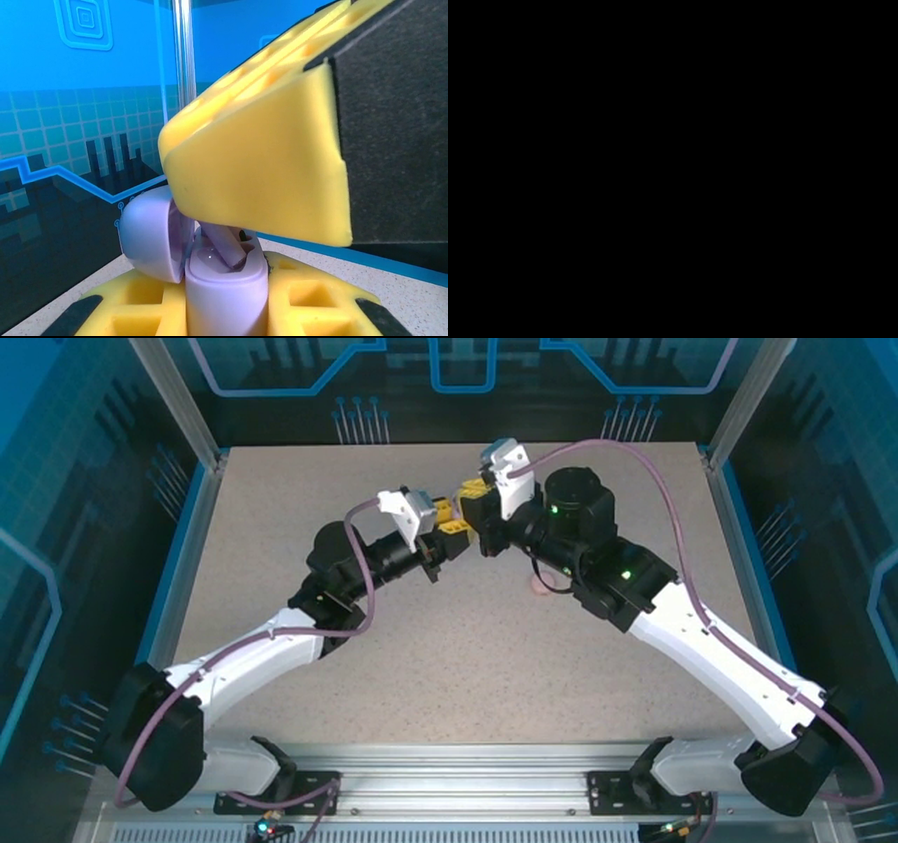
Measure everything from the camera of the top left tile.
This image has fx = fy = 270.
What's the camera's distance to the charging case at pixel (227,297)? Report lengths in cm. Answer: That's 5.6 cm.
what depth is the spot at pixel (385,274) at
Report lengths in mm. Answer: Looks like 583 mm.
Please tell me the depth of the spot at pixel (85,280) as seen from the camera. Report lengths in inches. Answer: That's 23.3 in.
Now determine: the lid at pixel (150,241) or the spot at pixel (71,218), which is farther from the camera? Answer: The spot at pixel (71,218) is further.
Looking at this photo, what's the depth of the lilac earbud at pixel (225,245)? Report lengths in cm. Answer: 6.6 cm.
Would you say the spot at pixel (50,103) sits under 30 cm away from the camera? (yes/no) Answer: No
